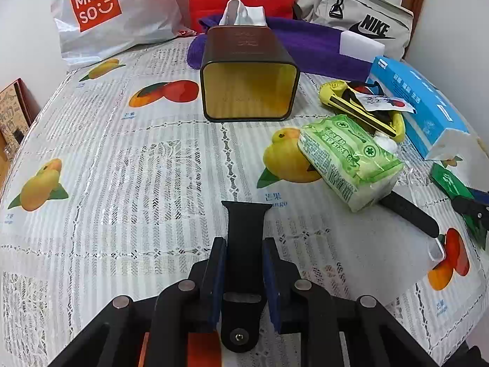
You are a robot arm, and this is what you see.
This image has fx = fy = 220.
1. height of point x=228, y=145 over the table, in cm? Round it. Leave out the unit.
0
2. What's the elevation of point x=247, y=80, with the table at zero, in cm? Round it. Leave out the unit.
4
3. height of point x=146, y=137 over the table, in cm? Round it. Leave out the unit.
0
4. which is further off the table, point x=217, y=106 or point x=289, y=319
point x=289, y=319
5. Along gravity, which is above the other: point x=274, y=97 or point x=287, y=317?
point x=287, y=317
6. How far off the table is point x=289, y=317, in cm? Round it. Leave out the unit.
5
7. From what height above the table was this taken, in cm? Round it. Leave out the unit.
13
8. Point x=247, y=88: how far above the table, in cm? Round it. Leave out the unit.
3
